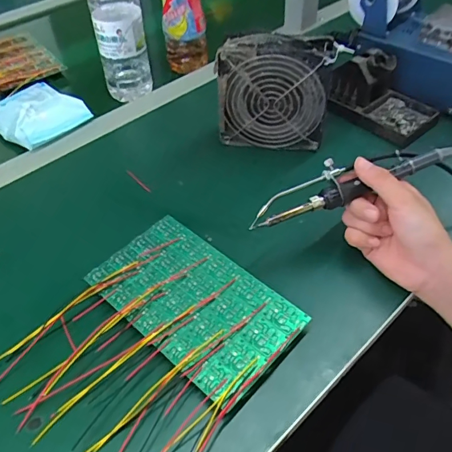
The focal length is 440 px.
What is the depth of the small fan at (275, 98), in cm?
49.6
